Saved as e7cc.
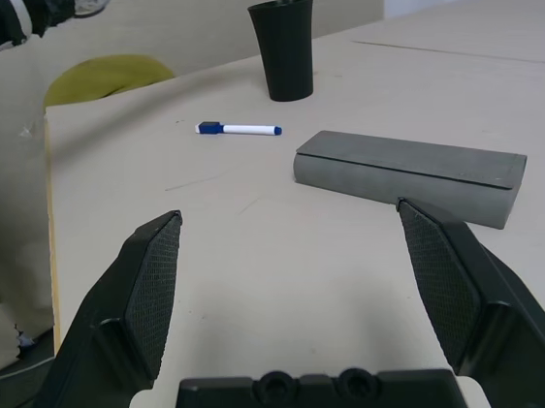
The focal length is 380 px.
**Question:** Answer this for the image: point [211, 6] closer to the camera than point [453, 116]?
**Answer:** nope

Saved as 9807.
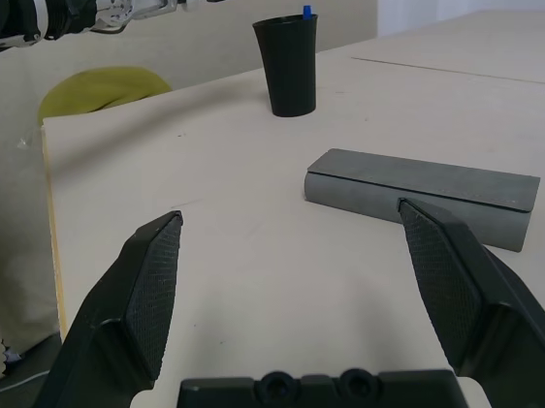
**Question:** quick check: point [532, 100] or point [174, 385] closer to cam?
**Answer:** Point [174, 385] sits closer.

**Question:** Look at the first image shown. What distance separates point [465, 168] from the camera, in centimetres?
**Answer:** It's 23.7cm away.

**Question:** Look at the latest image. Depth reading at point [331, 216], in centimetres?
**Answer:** That's 29.8cm.

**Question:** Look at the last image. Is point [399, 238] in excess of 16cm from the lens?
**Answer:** yep

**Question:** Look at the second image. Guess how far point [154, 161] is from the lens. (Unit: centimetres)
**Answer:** Estimated at 42.3cm.

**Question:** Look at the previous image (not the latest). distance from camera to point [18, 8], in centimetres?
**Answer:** Roughly 32.6cm from the viewpoint.

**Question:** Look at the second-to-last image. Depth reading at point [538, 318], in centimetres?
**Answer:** Maybe 7.5cm.

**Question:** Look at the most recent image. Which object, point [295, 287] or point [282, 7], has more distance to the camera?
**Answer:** Point [282, 7], it's more distant.

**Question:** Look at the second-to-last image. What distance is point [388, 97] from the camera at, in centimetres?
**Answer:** Maybe 44.6cm.

